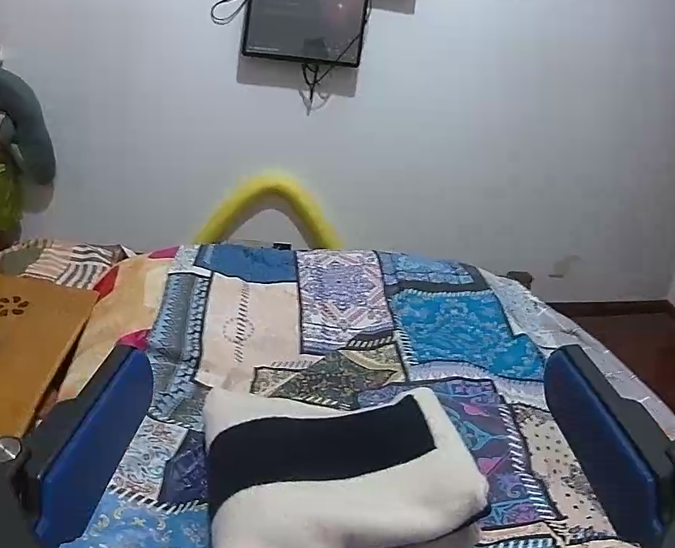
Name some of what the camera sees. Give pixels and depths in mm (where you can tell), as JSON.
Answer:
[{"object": "yellow foam arch", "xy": [269, 188], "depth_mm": 1640}, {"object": "black band", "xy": [322, 446]}]

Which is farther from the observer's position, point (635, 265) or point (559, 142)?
point (635, 265)

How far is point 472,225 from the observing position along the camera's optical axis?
1835 mm

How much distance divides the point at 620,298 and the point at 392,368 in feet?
6.54

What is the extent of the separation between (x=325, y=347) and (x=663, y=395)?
1.55 m

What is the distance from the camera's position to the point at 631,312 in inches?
85.17

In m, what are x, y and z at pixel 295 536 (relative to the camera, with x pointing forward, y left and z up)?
(0.307, 0.031, -0.193)

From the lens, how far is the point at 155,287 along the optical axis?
32.35 inches

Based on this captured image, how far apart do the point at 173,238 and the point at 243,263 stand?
2.768ft

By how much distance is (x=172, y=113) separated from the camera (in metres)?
1.51

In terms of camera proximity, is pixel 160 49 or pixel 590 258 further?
pixel 590 258

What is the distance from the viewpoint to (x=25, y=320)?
0.72m

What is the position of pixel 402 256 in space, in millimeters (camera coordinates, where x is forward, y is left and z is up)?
(1011, -140, 37)

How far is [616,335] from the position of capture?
6.445ft

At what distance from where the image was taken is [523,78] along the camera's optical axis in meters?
1.61

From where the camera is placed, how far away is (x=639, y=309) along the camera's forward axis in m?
2.16

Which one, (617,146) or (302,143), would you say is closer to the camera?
(302,143)

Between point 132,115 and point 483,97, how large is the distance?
1292 millimetres
